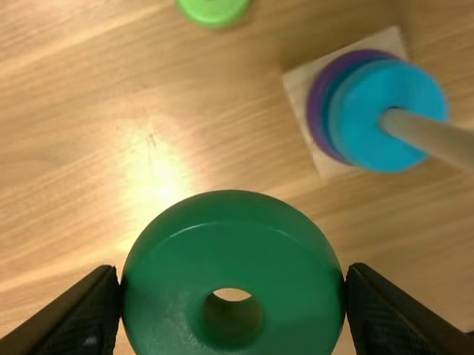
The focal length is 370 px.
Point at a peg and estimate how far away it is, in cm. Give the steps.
Pixel: (457, 147)
Opposite edges: (448, 163), (461, 128)
Apparent span = √((461 − 448)² + (163 − 128)²) = 37 px
Physical span ≈ 1.4 cm
Depth = focal length × physical span ÷ apparent span = 370 × 1.4 ÷ 37 = 14.0 cm
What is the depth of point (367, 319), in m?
0.066
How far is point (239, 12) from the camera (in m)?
0.243
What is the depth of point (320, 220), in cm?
29.7
